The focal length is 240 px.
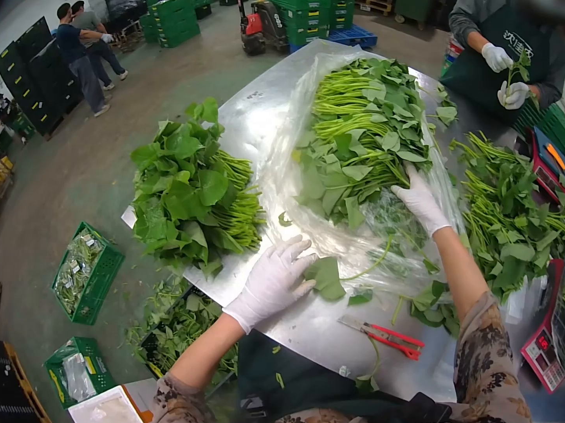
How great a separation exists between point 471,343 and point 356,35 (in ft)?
8.731

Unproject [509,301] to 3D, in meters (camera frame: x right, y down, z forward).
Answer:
(0.540, 0.215, 0.348)

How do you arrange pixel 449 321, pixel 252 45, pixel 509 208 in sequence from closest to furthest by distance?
pixel 449 321, pixel 509 208, pixel 252 45

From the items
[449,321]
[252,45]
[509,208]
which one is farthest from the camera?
[252,45]

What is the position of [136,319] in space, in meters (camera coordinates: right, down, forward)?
(-0.850, 0.603, 1.085)

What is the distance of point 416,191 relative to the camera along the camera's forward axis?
408 millimetres

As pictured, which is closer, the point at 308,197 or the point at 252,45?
the point at 308,197

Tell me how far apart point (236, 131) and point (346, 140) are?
1.134ft

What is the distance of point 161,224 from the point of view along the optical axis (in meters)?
0.379

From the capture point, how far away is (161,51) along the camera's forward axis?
2.389 meters

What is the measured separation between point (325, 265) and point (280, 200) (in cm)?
17.0

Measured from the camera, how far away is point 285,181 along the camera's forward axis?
54.9 cm

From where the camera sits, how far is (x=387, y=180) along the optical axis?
491 millimetres

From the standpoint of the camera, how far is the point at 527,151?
0.596 m

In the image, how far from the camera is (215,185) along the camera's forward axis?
1.333ft

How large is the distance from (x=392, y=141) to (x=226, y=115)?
0.493 metres

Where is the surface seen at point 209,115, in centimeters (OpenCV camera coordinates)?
(-16.9, -21.9, 50.1)

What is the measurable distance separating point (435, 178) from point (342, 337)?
43.9 centimetres

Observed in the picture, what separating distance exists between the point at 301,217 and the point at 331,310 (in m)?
0.196

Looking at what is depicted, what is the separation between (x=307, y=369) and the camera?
379 millimetres

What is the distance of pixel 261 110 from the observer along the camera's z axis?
0.677 metres

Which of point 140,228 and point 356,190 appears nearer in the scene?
point 140,228

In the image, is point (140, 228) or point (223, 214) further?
point (223, 214)
